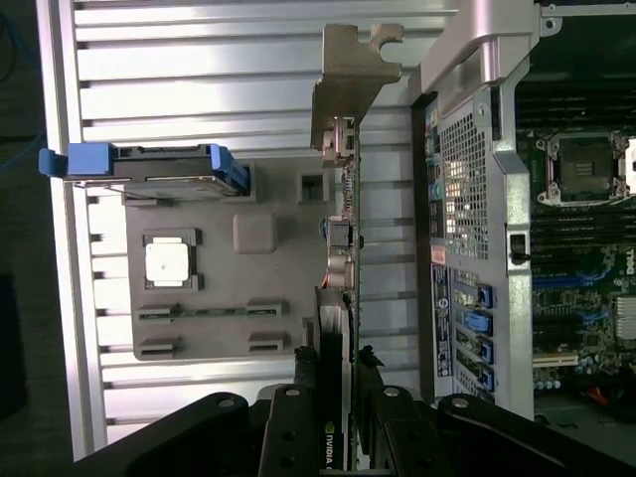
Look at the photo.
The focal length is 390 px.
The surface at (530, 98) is 1.9cm above the table.
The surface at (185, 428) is 32.9cm above the table.
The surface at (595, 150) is 1.8cm above the table.
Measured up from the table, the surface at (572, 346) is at 1.6cm.
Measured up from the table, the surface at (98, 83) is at 0.0cm.
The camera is 41.6cm above the table.
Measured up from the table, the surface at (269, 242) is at 14.5cm.
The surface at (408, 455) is 34.2cm above the table.
